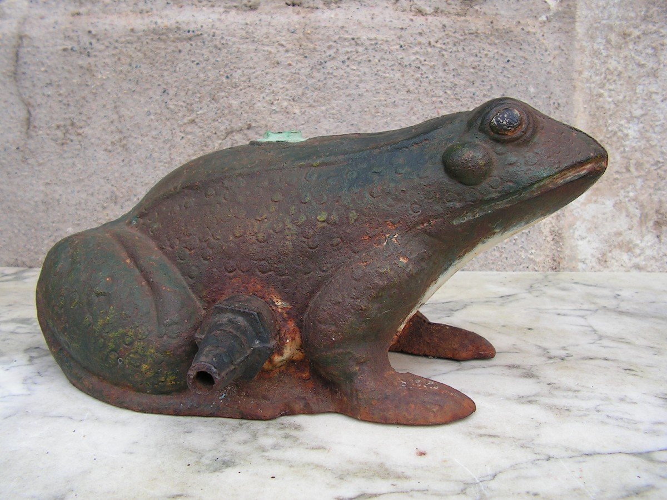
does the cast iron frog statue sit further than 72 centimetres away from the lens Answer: no
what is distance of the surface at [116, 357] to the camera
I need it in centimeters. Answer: 39
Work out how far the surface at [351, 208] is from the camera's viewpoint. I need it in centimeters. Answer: 39
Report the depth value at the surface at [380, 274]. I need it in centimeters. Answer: 38
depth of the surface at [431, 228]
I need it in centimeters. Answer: 38
